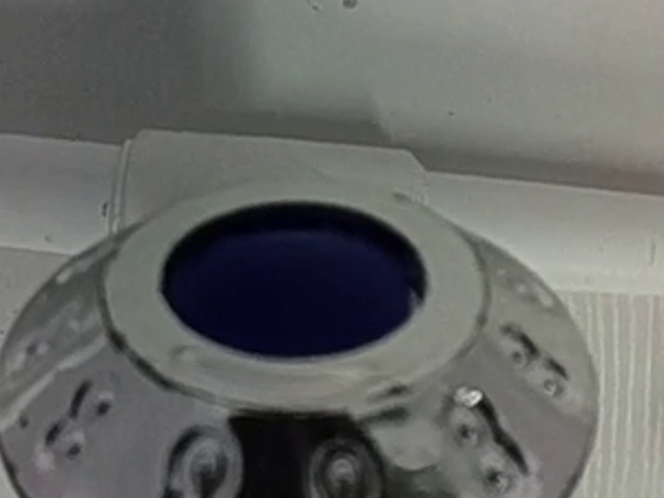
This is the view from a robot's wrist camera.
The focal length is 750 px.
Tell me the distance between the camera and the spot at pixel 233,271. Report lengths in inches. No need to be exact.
3 inches
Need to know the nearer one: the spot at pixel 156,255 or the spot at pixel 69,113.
the spot at pixel 156,255
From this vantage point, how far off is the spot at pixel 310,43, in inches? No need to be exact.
7 inches
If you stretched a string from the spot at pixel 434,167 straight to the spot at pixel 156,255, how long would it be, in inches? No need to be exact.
5 inches
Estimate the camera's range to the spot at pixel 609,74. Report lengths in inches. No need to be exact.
7 inches
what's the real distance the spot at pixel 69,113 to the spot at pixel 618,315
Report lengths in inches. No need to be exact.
6 inches
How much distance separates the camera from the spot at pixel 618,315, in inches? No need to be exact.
8 inches
